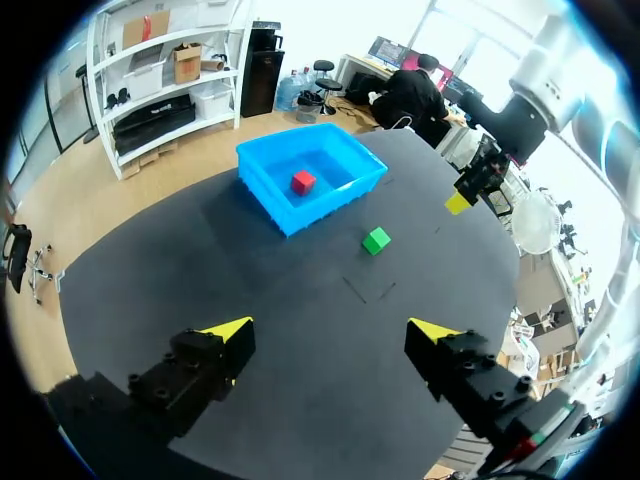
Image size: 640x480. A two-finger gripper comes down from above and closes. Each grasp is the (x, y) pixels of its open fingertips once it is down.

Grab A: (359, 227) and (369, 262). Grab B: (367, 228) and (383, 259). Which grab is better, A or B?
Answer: B

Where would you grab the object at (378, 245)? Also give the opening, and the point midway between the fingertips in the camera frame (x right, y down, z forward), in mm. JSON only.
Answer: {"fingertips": [[368, 224], [380, 265]], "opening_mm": 79, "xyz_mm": [76, -1, 353]}

